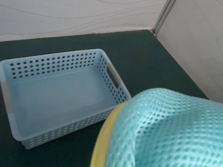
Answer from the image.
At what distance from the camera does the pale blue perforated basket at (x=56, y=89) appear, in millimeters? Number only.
480
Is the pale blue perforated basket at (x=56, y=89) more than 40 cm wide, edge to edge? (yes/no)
No
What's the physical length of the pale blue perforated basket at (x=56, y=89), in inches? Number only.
12.1
